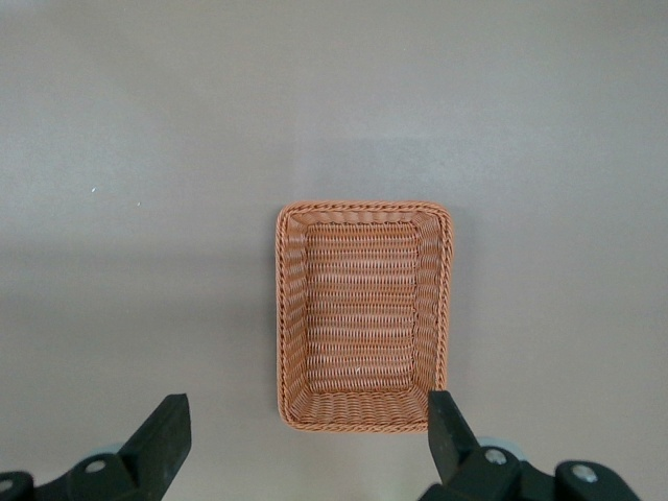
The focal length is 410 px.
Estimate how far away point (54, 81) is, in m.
0.60
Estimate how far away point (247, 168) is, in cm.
60.5
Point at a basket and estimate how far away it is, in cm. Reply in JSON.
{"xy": [362, 266], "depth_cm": 61.5}
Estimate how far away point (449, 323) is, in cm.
62.8
